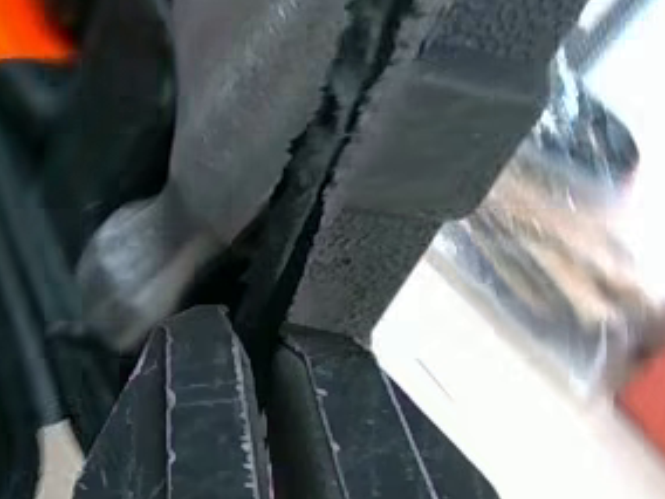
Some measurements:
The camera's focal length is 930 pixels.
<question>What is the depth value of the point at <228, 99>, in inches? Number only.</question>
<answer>3.9</answer>
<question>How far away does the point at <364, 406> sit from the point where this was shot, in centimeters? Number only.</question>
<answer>8.0</answer>
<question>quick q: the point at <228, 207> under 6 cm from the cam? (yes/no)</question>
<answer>no</answer>
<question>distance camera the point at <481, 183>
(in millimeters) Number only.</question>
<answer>98</answer>
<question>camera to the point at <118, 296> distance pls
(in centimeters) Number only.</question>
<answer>11.5</answer>
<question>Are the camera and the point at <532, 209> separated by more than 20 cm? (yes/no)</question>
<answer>yes</answer>
